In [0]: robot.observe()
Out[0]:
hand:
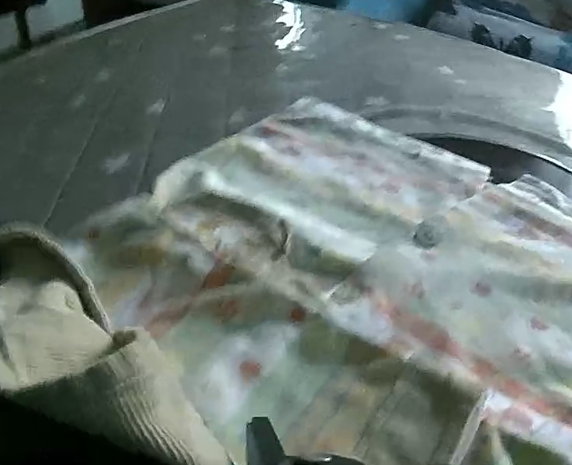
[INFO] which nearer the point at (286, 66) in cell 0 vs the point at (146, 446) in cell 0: The point at (146, 446) in cell 0.
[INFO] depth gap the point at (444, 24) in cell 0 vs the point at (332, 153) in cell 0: 49.0 in.
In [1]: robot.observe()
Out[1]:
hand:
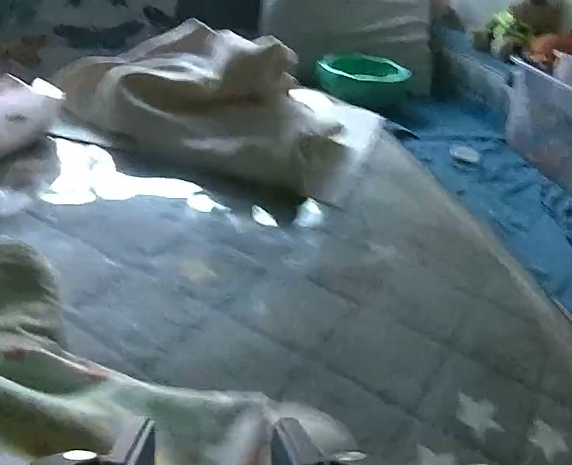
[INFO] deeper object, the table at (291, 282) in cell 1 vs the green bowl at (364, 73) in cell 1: The green bowl.
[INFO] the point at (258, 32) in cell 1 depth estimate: 73.7 in.
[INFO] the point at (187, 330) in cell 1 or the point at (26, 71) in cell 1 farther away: The point at (26, 71) in cell 1.
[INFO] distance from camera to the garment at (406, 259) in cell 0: 11.8 in.
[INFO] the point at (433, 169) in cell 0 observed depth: 15.0 in.
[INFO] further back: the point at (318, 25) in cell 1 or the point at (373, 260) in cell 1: The point at (318, 25) in cell 1.
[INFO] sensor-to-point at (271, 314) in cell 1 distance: 11.0 in.
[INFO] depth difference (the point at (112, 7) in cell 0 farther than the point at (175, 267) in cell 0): 113.9 in.
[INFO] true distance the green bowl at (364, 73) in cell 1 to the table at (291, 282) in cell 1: 60.1 in.
